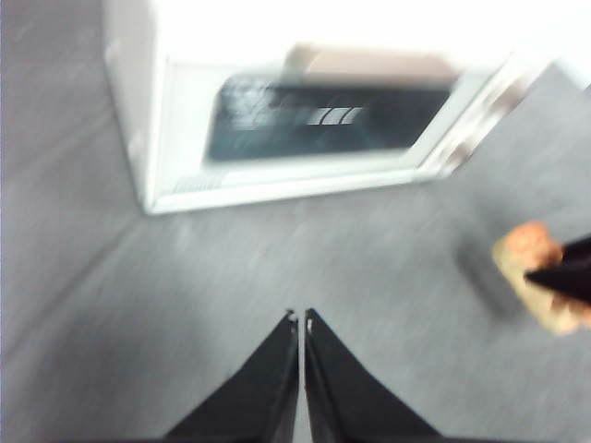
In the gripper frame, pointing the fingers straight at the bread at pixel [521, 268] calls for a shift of 20.0 centimeters right and 10.3 centimeters down.
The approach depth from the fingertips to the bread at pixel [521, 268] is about 23.2 centimeters.
